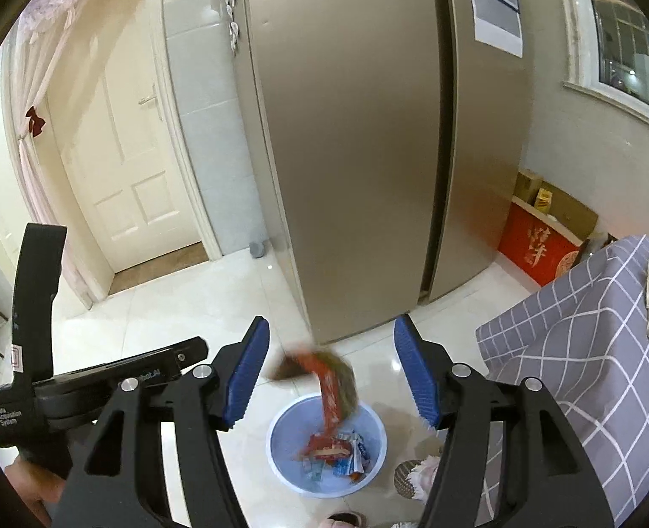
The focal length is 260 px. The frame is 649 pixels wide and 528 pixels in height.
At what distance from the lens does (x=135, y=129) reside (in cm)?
100.7

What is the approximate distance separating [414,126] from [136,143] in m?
1.406

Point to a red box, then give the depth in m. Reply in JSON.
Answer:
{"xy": [538, 251], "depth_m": 0.905}

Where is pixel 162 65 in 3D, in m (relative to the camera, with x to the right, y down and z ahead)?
(-0.699, -0.831, 0.707)

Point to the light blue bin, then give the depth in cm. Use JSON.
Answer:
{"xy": [284, 416], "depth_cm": 50.2}

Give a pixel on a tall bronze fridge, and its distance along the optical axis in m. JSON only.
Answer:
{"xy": [352, 161], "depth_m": 0.525}

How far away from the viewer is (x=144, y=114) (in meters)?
0.976

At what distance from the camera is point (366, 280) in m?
0.765

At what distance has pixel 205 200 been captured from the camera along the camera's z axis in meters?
1.189

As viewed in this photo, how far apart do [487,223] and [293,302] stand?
84.9 cm

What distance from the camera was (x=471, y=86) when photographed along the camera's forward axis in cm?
48.4

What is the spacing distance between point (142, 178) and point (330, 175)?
1284mm

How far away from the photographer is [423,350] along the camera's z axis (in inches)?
3.45

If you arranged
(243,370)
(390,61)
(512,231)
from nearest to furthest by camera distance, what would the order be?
(243,370), (390,61), (512,231)

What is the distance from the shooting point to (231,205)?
1.255 metres

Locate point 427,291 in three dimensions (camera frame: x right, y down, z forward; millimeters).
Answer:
(402, 109, 970)

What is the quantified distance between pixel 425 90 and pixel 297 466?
3.135ft

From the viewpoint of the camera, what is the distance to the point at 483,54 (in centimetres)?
42.8

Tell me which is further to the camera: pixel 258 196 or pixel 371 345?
pixel 258 196

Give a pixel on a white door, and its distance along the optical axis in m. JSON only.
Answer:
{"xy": [127, 161], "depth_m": 1.092}

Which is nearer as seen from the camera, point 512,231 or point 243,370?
point 243,370
